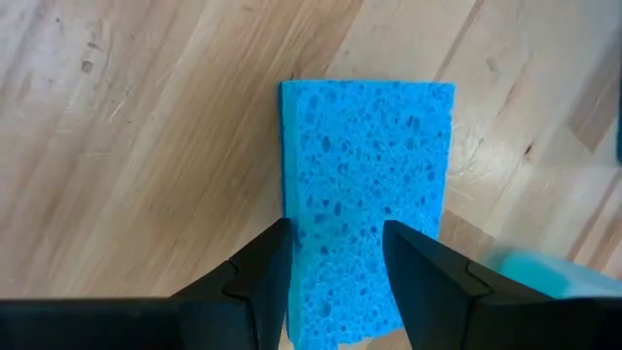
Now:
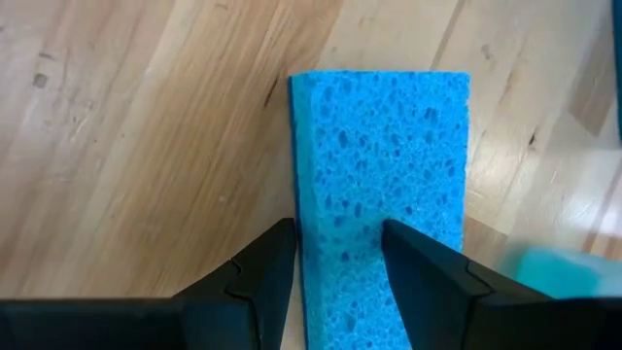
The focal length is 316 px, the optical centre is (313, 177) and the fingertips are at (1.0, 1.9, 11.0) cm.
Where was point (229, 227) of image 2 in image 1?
[239, 206]
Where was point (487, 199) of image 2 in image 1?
[478, 202]
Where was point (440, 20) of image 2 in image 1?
[449, 33]
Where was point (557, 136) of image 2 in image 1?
[553, 148]
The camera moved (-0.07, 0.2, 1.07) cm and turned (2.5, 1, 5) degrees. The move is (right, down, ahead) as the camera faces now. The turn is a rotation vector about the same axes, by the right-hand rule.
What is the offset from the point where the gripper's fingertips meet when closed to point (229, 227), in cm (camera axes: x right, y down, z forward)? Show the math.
Same point in image 1: (239, 206)
Lens distortion: small
Without the rotation = (239, 206) rotated by (-2.5, -1, -5) degrees = (236, 227)
Shift in x = 236 - 229 = 7 px, too small to triangulate
Estimated depth ≈ 9.6 cm
Right of the camera = (x - centre x) × depth / focal length = (229 - 313) × 9.6 / 316 = -2.6 cm
Down from the camera = (y - centre y) × depth / focal length = (227 - 177) × 9.6 / 316 = 1.5 cm
Offset = (right, down, depth) - fingertips = (-2.6, 1.5, 9.6) - (1.0, 1.9, 11.0) = (-3.6, -0.4, -1.4) cm
Between the fingers? maybe
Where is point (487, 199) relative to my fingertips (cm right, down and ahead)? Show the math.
Same point in image 1: (478, 202)
Lens distortion: small
Without the rotation = (478, 202) rotated by (-2.5, -1, -5) degrees = (474, 201)
Shift in x = 474 - 487 = -13 px
Pixels from centre = 474 - 313 = 161 px
Depth = (focal length × move right - pixels from centre × move ahead) / shift = (316 × (-0.07) - 161 × 1.07) / (-13) = (-22.12 - 172.27) / (-13) = -194.39 / (-13) = 15.0 cm
Right of the camera = (x - centre x) × depth / focal length = (487 - 313) × 15.0 / 316 = 8.3 cm
Down from the camera = (y - centre y) × depth / focal length = (199 - 177) × 15.0 / 316 = 1.0 cm
Offset = (right, down, depth) - fingertips = (8.3, 1.0, 15.0) - (1.0, 1.9, 11.0) = (7.3, -0.9, 4.0) cm
Between the fingers? no
